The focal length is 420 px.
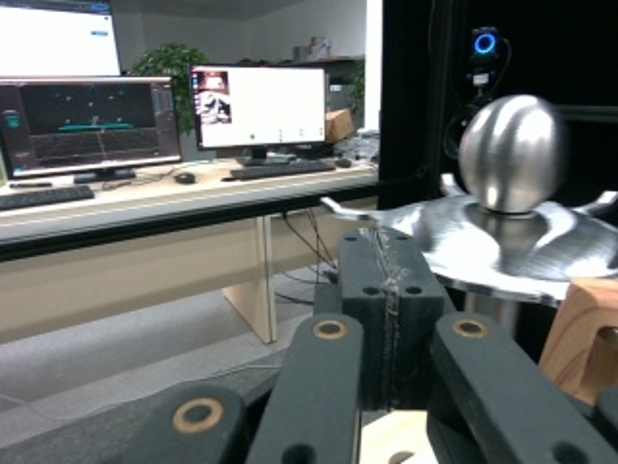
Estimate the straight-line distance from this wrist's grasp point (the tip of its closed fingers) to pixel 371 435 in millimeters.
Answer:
546

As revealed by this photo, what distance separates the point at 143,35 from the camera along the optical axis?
5019mm

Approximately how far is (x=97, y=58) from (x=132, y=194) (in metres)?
3.05

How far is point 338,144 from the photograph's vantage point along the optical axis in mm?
2137

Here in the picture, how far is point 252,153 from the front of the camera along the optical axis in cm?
205.5

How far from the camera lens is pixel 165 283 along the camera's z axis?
1.60 metres

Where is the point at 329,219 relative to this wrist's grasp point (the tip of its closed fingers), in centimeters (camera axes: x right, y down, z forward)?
(7.6, -6.3, 175.1)

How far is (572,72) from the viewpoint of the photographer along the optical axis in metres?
1.05

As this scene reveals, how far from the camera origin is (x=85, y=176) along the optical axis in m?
1.74

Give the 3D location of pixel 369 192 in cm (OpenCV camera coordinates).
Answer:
(19.6, -12.6, 132.9)

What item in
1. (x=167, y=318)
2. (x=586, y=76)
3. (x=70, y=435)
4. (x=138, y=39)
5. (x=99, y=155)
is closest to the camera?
(x=586, y=76)

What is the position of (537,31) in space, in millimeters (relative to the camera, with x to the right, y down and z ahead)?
(634, -554, 1108)

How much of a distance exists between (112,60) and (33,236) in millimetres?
3625

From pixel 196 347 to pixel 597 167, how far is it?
66.62 inches

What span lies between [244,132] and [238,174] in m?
0.28

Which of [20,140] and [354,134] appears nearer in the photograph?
[20,140]

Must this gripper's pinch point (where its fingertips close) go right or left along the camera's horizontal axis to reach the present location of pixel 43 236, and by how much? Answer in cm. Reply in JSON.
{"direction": "left", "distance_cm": 57.2}

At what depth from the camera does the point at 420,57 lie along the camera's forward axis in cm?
128.9

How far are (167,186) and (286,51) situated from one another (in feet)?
15.64

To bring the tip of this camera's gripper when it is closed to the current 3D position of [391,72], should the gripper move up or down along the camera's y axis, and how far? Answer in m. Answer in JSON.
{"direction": "up", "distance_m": 0.503}

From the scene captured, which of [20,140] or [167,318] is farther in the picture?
[167,318]

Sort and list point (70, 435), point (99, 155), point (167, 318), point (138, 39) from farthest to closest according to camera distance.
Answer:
point (138, 39), point (167, 318), point (99, 155), point (70, 435)

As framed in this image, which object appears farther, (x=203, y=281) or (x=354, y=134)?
(x=354, y=134)

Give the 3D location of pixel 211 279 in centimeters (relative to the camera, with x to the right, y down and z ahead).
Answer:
(-38.3, 18.8, 170.0)

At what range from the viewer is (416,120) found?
1.36 meters

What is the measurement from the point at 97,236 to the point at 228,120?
1.02m

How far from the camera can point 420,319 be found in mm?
80
